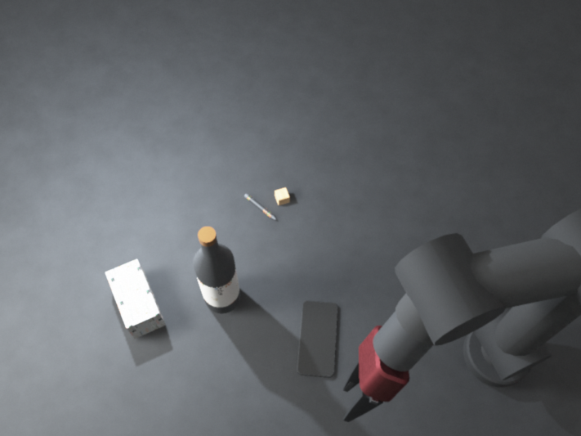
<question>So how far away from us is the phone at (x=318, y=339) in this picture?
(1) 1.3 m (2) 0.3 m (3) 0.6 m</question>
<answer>(1) 1.3 m</answer>
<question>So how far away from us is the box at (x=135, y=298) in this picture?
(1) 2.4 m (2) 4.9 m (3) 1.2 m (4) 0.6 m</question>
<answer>(3) 1.2 m</answer>
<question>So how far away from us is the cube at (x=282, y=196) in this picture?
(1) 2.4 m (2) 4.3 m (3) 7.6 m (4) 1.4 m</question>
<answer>(4) 1.4 m</answer>
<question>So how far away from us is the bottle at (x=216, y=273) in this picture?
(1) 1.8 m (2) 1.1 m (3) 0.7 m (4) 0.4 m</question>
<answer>(2) 1.1 m</answer>
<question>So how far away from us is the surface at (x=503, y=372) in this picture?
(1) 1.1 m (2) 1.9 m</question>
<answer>(1) 1.1 m</answer>
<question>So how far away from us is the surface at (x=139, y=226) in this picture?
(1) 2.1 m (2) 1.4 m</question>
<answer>(2) 1.4 m</answer>
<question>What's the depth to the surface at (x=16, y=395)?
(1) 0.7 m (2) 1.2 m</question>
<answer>(2) 1.2 m</answer>
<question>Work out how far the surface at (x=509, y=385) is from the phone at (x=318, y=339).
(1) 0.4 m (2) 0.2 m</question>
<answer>(1) 0.4 m</answer>
